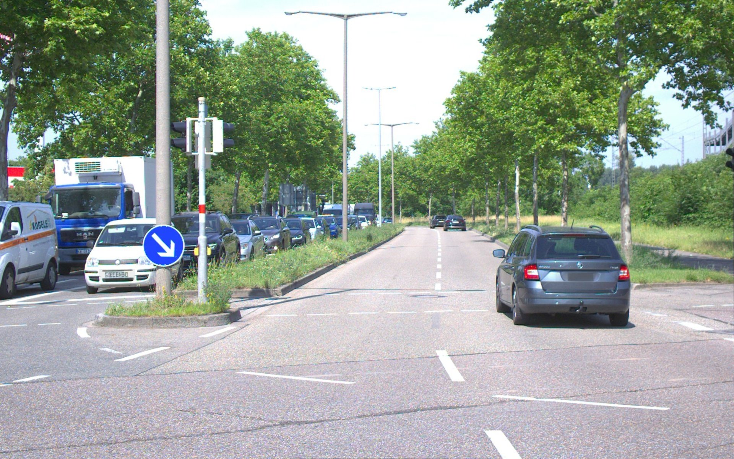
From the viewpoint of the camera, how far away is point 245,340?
54.3ft

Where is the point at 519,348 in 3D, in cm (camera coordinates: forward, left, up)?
(1586, -188, -149)

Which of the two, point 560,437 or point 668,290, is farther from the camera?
point 668,290

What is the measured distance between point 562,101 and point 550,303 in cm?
3614

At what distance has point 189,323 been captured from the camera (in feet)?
61.2

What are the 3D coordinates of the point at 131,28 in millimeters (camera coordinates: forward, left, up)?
(39149, 6959, 5822)

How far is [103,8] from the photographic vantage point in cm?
3648

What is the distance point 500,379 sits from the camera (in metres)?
12.8

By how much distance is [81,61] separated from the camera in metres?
42.3

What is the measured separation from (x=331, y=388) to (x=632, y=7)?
865 inches

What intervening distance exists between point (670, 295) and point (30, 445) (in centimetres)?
2072

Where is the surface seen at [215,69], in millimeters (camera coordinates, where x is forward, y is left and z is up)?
(51747, 5884, 6098)

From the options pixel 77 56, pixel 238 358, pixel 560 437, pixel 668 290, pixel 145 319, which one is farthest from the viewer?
pixel 77 56

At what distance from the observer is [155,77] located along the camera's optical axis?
173 feet

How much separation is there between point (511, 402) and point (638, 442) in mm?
2177

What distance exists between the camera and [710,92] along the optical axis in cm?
3393

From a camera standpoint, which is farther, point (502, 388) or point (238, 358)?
point (238, 358)

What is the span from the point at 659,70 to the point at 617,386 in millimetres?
19936

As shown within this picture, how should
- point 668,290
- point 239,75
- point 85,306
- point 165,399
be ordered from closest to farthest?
point 165,399 → point 85,306 → point 668,290 → point 239,75

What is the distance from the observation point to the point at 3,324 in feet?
62.8

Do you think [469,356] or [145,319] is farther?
[145,319]

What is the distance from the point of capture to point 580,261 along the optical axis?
17.9m

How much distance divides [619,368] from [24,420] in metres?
6.32
